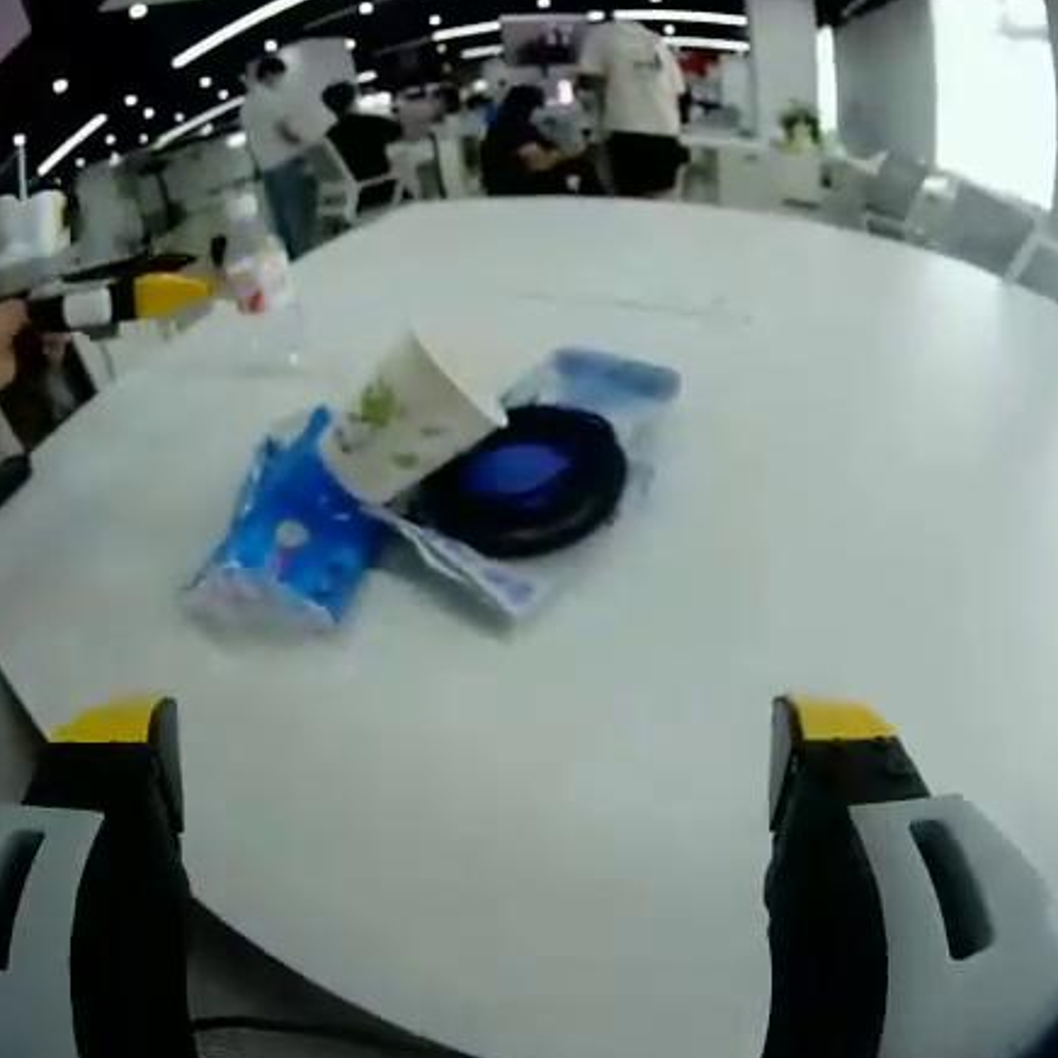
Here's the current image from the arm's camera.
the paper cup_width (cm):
5
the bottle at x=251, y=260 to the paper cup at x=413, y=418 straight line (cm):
31
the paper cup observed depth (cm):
24
